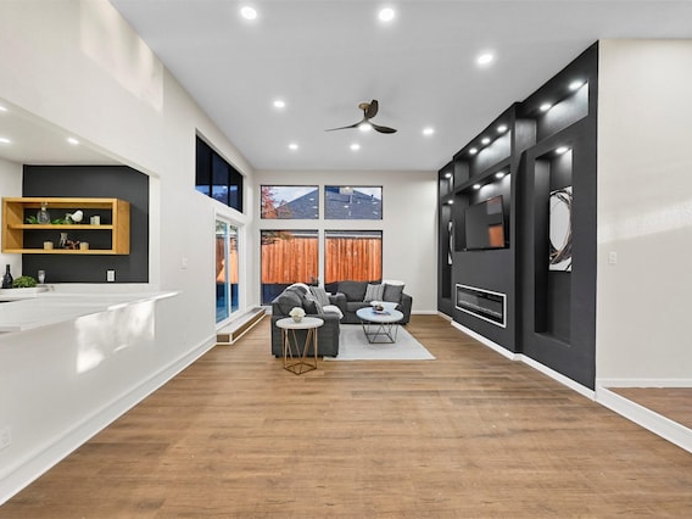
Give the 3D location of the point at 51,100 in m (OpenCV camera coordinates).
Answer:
(-1.91, -1.03, 2.06)

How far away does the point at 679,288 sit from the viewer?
3.21 metres

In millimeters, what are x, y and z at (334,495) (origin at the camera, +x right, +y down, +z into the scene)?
(-71, 1359, 1901)

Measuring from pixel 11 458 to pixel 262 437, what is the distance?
4.77 ft

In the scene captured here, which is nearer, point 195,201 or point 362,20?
point 362,20

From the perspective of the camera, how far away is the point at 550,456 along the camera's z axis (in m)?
2.32

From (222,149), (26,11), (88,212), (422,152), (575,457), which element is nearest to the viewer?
(26,11)

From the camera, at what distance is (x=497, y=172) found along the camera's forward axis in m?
5.01

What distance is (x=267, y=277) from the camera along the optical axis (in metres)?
7.91

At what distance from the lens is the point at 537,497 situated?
193cm

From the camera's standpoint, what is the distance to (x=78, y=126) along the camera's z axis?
228cm

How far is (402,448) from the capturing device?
2.37 meters

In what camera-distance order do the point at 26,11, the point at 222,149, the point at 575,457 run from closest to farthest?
the point at 26,11 < the point at 575,457 < the point at 222,149

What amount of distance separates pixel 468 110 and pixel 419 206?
3395mm

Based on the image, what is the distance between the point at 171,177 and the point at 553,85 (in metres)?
4.42

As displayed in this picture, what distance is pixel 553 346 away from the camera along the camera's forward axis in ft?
12.5

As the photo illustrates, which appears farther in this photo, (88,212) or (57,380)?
(88,212)

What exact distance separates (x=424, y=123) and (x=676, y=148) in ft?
9.49

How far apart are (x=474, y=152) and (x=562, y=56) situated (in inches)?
105

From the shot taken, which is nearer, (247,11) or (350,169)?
(247,11)

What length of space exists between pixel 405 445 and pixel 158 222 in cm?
308

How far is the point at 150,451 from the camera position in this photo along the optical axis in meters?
2.26

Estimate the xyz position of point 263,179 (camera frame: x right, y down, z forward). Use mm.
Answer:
(-1960, -1885, 7722)
